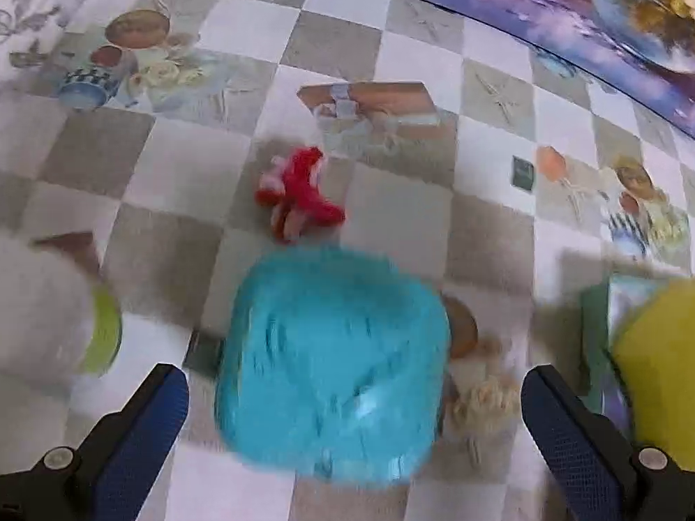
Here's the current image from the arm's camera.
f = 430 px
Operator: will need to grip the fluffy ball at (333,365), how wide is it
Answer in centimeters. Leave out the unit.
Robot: 8.1
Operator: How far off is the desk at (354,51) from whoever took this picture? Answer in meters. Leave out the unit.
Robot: 0.290
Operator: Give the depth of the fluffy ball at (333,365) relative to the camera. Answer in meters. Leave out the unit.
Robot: 0.143
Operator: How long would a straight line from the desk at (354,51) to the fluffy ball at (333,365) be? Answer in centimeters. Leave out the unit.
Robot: 23.6
